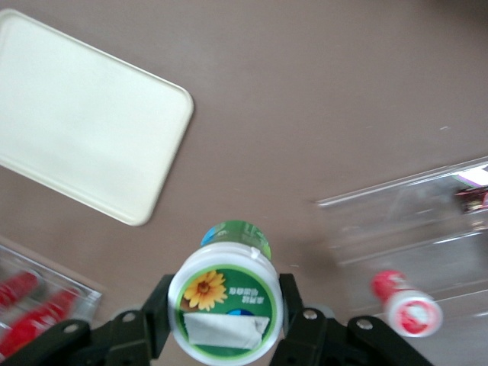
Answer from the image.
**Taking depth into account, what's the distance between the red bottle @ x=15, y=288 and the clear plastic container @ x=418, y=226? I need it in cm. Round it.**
74

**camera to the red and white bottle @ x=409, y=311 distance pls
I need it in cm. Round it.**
36

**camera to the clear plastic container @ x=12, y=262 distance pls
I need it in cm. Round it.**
58

